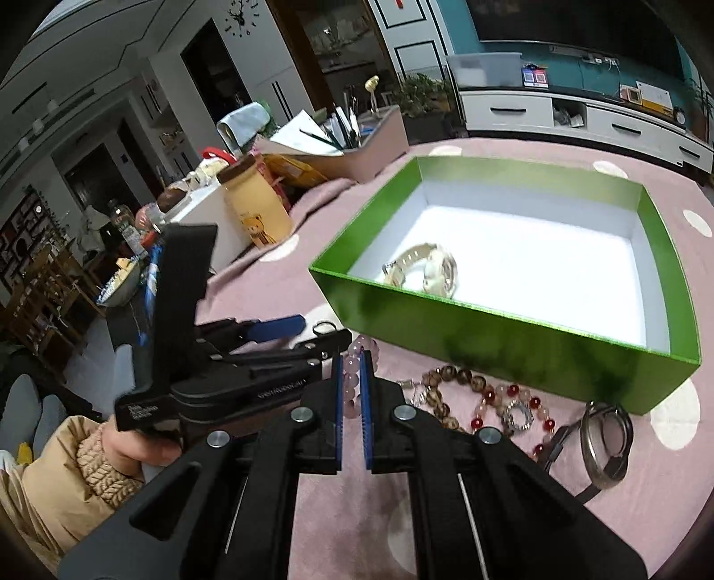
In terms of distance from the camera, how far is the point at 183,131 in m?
2.579

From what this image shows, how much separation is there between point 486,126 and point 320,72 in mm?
1759

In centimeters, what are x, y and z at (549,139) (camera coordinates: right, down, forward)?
(123.4, -94.6, 120.8)

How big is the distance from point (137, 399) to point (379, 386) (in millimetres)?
115

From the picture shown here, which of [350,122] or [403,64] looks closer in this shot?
[350,122]

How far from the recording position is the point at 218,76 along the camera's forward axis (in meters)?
2.689

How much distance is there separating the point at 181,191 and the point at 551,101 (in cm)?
184.9

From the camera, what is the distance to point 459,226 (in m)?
0.289

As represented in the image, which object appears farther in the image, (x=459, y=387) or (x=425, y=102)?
(x=425, y=102)

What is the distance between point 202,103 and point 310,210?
12.351ft

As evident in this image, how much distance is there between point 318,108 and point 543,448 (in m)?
2.832

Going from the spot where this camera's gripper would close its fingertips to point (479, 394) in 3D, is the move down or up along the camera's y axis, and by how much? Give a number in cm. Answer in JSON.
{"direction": "down", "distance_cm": 3.5}

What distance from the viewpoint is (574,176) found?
0.624 feet

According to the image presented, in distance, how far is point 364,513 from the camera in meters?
0.131

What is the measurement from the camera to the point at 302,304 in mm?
289

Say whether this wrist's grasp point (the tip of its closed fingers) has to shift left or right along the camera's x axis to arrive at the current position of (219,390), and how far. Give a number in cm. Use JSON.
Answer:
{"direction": "left", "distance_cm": 6.5}

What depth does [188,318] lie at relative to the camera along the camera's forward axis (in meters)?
0.118

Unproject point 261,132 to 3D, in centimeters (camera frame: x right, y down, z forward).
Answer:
(-21.9, -37.4, 55.2)

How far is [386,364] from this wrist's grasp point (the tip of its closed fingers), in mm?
85

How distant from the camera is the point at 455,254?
0.859 ft

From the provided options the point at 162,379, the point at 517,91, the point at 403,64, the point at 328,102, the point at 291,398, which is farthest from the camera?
the point at 328,102

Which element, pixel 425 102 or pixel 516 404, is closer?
pixel 516 404

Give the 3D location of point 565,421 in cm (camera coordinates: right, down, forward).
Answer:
(13.8, 8.6, 12.4)

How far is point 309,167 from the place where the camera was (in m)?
0.451

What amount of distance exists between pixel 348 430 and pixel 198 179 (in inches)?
25.02

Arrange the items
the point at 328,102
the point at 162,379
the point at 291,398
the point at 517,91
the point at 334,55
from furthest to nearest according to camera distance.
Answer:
the point at 334,55, the point at 328,102, the point at 517,91, the point at 291,398, the point at 162,379

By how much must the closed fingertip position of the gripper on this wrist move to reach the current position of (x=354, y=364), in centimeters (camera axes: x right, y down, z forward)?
(-0.1, 0.0, 0.1)
